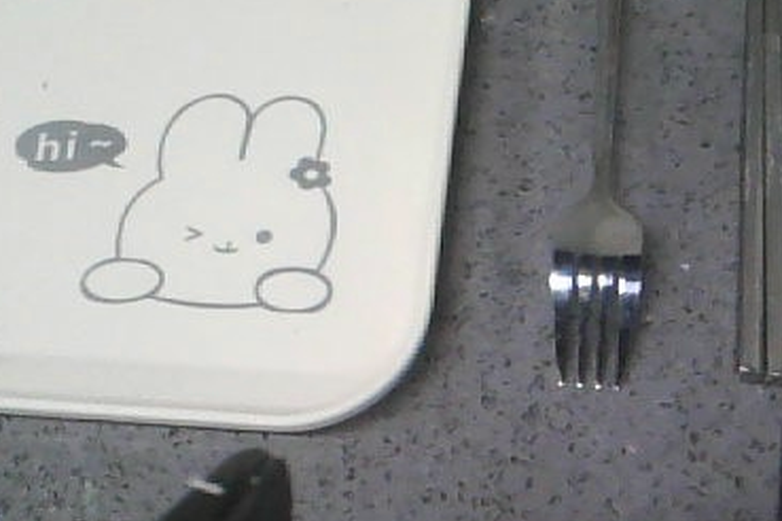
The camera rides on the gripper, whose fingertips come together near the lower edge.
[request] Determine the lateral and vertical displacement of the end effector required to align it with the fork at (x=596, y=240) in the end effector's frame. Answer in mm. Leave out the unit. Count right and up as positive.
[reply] (16, -31)
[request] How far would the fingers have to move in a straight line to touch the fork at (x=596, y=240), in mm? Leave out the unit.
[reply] 171
